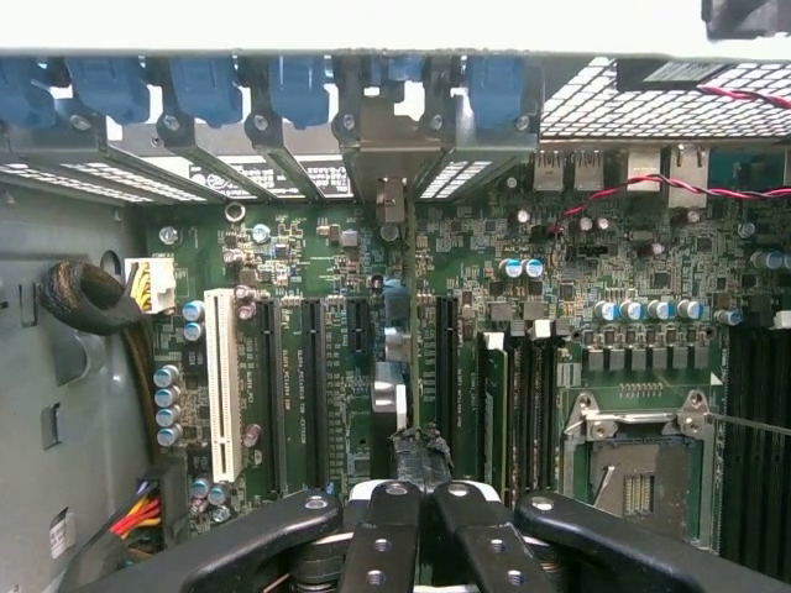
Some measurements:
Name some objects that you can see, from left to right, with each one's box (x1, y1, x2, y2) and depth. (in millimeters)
1. black cable bundle: [38, 261, 159, 458]; 162 mm
2. black cable bundle: [58, 482, 158, 593]; 173 mm
3. blue plastic latch: [66, 57, 150, 125]; 99 mm
4. white power connector: [125, 258, 176, 314]; 202 mm
5. green motherboard: [146, 169, 791, 550]; 229 mm
6. blue plastic latch: [169, 57, 242, 127]; 98 mm
7. blue plastic latch: [269, 56, 329, 130]; 101 mm
8. blue plastic latch: [387, 56, 424, 82]; 104 mm
9. blue plastic latch: [466, 56, 525, 128]; 102 mm
10. white power connector: [774, 310, 791, 330]; 217 mm

